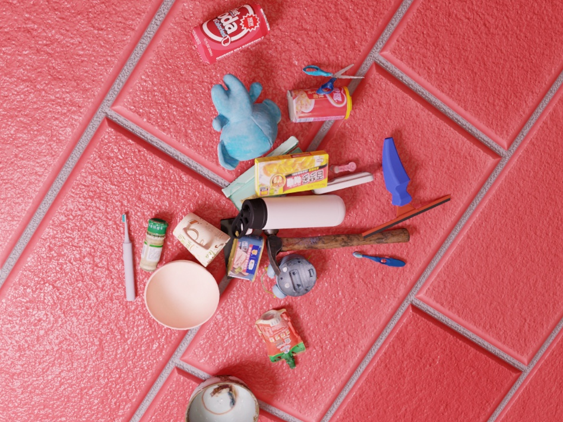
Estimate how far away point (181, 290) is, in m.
1.113
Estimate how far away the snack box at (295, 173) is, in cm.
110.2
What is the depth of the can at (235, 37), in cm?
105.5
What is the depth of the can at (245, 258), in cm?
115.5
